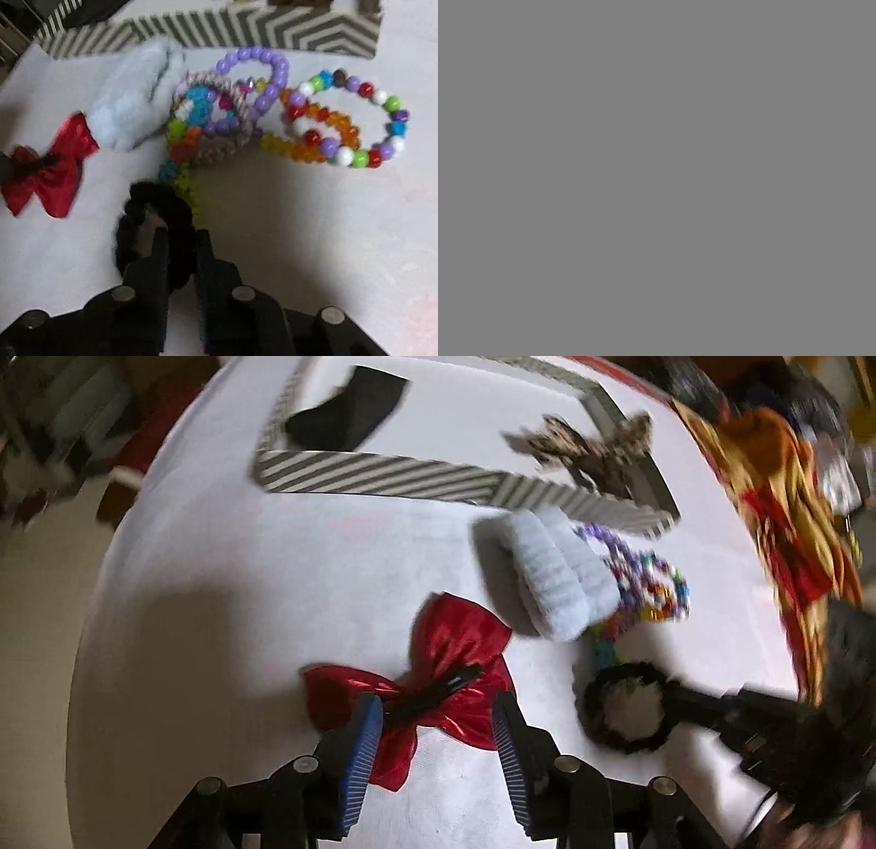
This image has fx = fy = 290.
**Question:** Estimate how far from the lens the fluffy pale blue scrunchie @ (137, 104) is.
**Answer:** Maybe 5.7 in.

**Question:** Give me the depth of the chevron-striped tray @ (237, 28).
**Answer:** I'd say 7.0 in.

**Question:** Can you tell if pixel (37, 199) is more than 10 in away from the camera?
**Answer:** No

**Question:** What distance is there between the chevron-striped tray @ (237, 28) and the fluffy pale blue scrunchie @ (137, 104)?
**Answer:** Straight line: 3.5 in.

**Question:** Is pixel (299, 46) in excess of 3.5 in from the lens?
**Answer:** Yes

